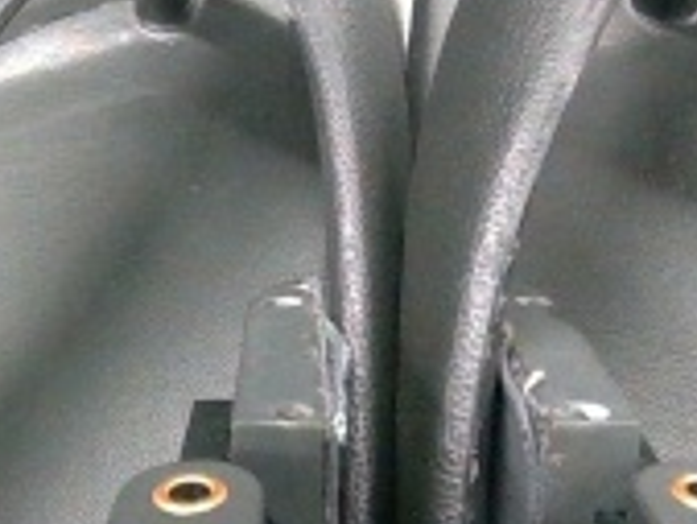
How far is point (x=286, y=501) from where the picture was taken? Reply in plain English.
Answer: 0.078 metres.
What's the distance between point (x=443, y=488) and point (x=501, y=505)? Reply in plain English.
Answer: ~0.006 metres
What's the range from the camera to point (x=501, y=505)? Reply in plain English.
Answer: The depth is 0.085 metres.
